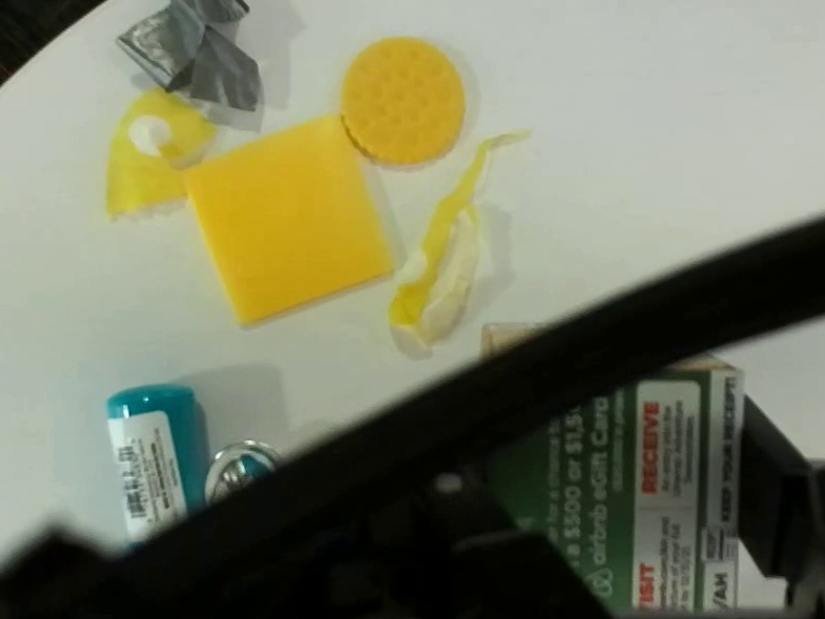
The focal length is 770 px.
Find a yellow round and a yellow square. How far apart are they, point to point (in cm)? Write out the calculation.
Yellow round: at (404, 101), depth ≈ 29.6 cm
Yellow square: at (291, 222), depth ≈ 29.6 cm
Offset across the image ≈ 6.3 cm
Depth offset = 29.6 − 29.6 = 0.0 cm
Straight-line distance = √(offset across the image² + depth offset²) = √(6.3² + 0.0²) = 6.3 cm
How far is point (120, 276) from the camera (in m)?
0.30
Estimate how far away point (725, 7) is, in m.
0.30
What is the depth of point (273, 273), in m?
0.30
